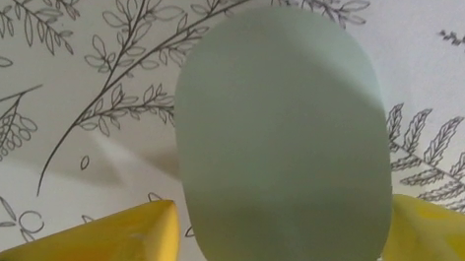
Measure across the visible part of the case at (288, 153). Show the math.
Physical span: about 4.2 cm
Endpoints: (179, 165), (388, 143)
Span in pixels = sqrt((388 - 179)^2 + (165 - 143)^2) = 210 px
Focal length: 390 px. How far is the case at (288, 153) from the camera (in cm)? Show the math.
Distance = focal length * physical span / span in pixels = 390 * 4.2 / 210 = 7.8 cm
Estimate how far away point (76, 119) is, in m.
0.100
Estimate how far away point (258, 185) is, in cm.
7.5
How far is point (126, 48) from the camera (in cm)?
9.7
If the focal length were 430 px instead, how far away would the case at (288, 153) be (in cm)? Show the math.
Distance = focal length * physical span / span in pixels = 430 * 4.2 / 210 = 8.6 cm
